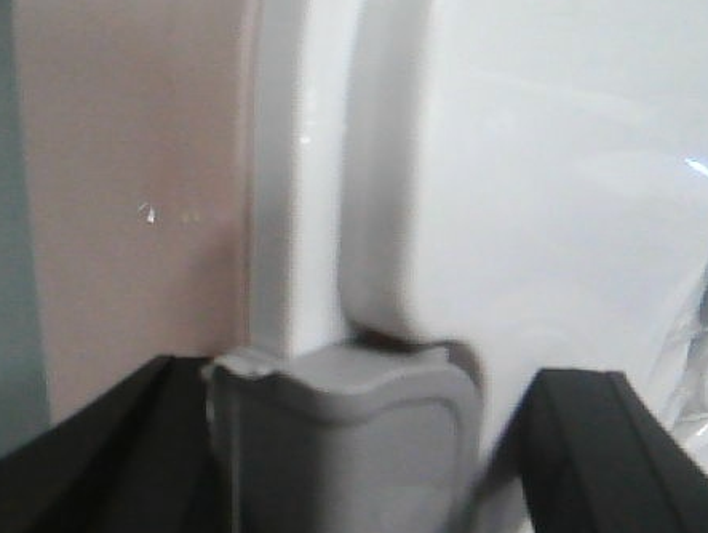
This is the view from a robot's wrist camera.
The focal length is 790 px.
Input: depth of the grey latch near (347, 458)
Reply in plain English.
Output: 8.9 cm.
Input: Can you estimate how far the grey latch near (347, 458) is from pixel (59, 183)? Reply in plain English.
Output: ~6.3 cm
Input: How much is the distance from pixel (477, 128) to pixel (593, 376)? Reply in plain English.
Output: The distance is about 4.0 cm.
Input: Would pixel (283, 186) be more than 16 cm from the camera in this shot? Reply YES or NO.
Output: NO
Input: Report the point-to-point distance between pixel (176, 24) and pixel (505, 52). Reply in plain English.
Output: Just about 4.0 cm.
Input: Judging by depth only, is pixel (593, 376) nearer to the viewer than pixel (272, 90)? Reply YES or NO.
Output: NO
